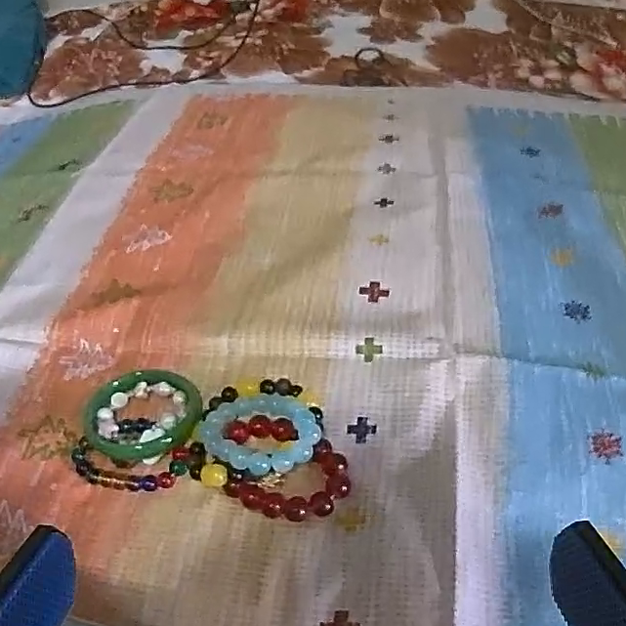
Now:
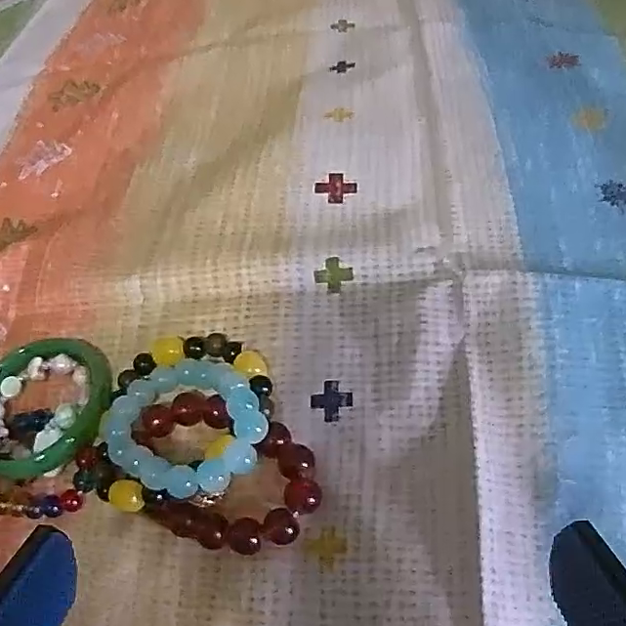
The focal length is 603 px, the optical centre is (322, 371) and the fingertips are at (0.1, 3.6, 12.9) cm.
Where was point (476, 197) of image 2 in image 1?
[471, 306]
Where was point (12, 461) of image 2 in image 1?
[121, 447]
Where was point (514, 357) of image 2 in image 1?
[487, 412]
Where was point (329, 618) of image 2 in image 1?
[349, 565]
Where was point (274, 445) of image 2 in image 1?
[320, 453]
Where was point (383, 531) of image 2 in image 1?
[390, 511]
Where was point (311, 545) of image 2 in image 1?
[340, 518]
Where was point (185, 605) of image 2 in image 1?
[245, 554]
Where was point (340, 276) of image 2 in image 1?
[373, 351]
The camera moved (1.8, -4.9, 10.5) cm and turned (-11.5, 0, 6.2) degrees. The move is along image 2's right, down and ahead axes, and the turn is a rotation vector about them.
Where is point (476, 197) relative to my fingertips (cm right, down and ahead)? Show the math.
Same point in image 1: (471, 306)
Lens distortion: too large to triangulate
Depth by eye ~ 26.9 cm
Right of the camera ~ 7.2 cm
Down from the camera ~ -8.2 cm
From the fingertips = (right, down, depth) - fingertips = (7.2, -8.2, 26.9) - (0.1, 3.6, 12.9) = (7.1, -11.8, 14.0) cm
Would closing now pinch that exact spot? no
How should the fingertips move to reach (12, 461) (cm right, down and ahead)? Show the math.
Same point in image 1: (121, 447)
Lens distortion: large, but it mostly cancels out here
With the camera's turn undone = (121, 447) rotated by (11.5, 0, -6.2) degrees = (125, 347)
Shift in y = 347 - 461 = -114 px
Pixels from centre = 347 - 371 = -24 px
Depth = (focal length * move down - pixels from centre * move ahead) / shift = (603 * (-4.9) - (-24) * 10.5) / (-114) = (-2954.7 - (-252)) / (-114) = -2702.7 / (-114) = 23.7 cm
Right of the camera ~ -13.6 cm
Down from the camera ~ 4.0 cm
From the fingertips = (right, down, depth) - fingertips = (-13.6, 4.0, 23.7) - (0.1, 3.6, 12.9) = (-13.7, 0.4, 10.8) cm
Would closing now pinch that exact spot? no
